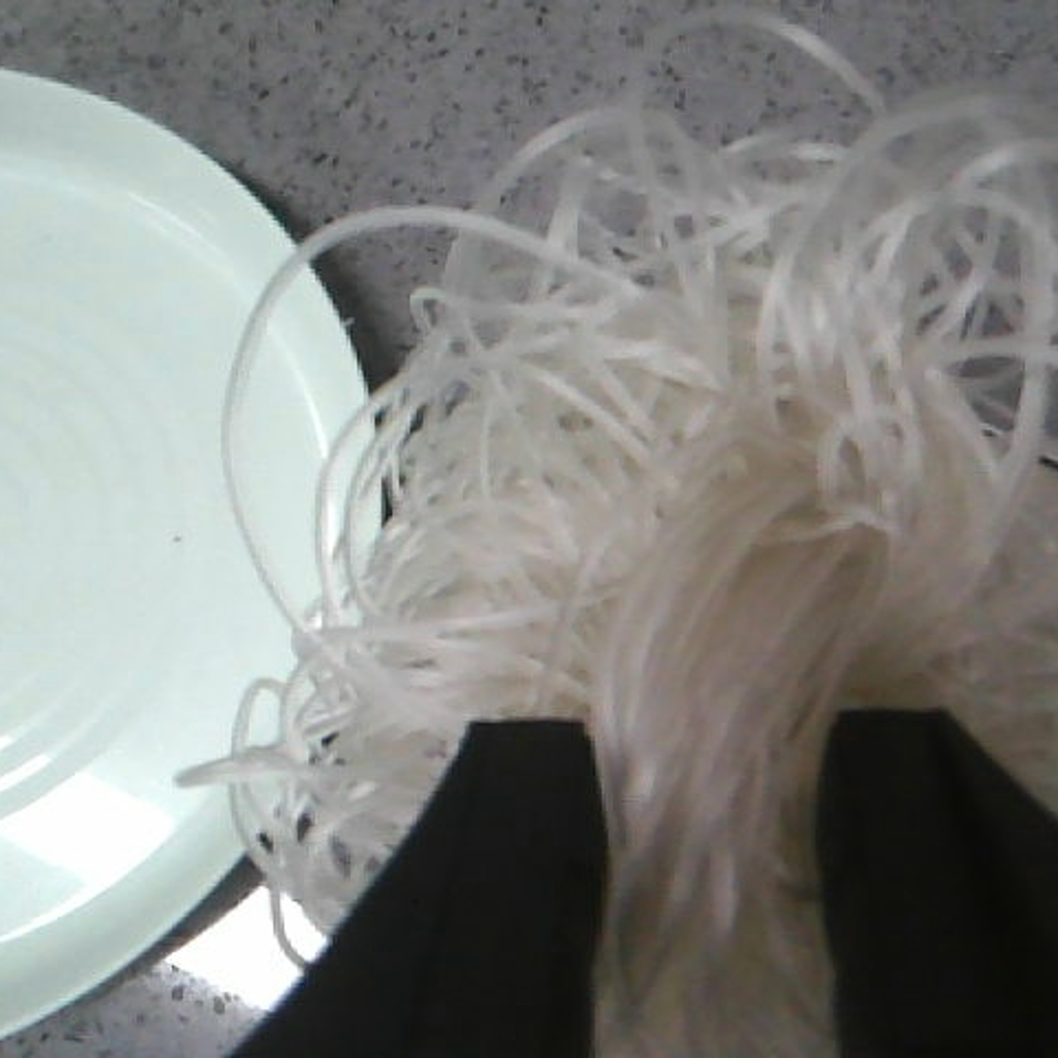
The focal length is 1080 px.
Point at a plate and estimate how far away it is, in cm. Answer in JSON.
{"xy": [131, 254], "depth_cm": 22.0}
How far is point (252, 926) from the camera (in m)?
0.198
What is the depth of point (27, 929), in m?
0.184
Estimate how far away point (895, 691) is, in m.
0.132
